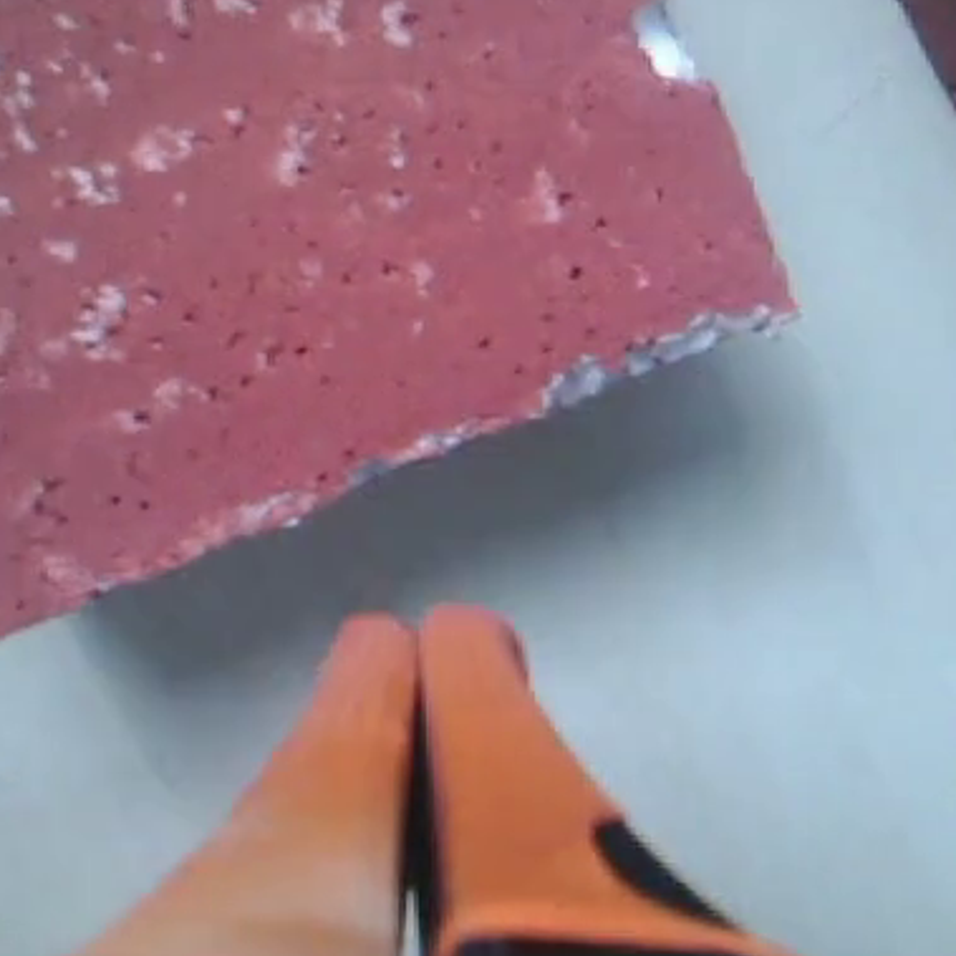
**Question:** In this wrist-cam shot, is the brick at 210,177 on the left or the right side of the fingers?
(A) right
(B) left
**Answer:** (B)

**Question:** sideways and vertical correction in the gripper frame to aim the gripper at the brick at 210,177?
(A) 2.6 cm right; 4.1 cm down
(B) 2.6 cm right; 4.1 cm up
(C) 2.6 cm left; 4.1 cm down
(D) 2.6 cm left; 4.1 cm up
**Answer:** (D)

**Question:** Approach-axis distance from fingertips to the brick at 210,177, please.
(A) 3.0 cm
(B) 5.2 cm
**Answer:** (B)

